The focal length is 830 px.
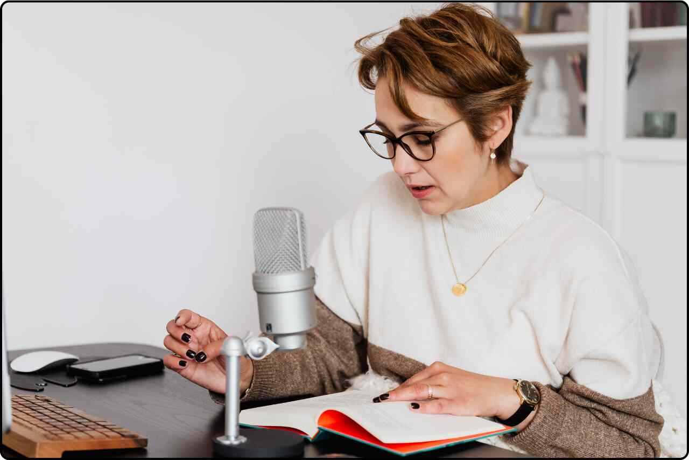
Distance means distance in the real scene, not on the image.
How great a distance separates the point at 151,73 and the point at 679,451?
69.9 inches

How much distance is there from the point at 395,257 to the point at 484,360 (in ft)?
1.06

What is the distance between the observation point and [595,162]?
10.5 ft

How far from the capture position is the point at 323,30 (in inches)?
116

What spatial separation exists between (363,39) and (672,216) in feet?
5.68

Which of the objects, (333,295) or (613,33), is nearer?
(333,295)

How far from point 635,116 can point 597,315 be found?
79.1 inches

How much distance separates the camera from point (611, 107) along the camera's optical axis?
316 centimetres

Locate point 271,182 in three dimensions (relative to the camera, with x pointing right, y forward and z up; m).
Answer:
(-0.25, 2.80, 0.16)

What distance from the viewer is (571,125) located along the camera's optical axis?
11.3ft

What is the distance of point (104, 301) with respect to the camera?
2.47 m

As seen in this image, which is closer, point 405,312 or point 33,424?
point 33,424

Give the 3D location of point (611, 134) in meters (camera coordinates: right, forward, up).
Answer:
(1.02, 3.16, 0.37)

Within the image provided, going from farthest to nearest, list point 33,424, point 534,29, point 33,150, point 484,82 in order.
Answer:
point 534,29 > point 33,150 > point 484,82 > point 33,424

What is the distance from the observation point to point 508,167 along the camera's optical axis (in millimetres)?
1749

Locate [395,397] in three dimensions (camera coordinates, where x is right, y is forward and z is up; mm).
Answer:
(78, 1259, -255)

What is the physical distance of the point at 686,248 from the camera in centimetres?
299

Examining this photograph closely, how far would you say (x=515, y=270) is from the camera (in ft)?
5.23

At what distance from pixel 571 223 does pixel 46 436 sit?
39.3 inches

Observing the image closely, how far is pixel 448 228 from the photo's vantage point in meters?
1.75

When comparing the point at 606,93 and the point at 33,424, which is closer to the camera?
the point at 33,424

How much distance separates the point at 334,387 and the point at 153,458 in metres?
0.64

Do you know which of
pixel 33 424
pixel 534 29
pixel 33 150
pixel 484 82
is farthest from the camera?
pixel 534 29
